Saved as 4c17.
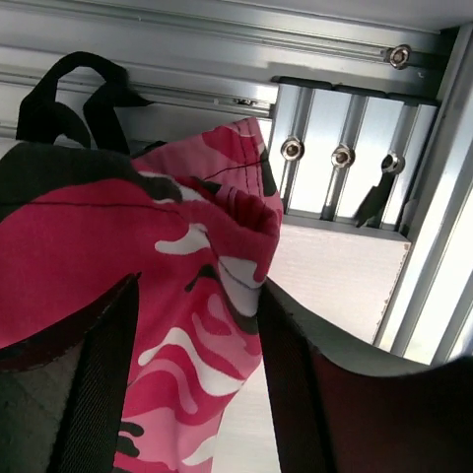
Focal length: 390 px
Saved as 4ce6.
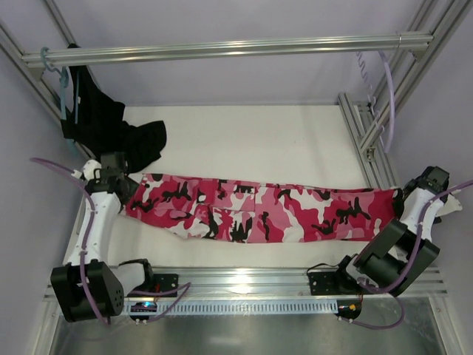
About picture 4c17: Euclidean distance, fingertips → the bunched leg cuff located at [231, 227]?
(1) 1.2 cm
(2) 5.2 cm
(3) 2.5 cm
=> 3
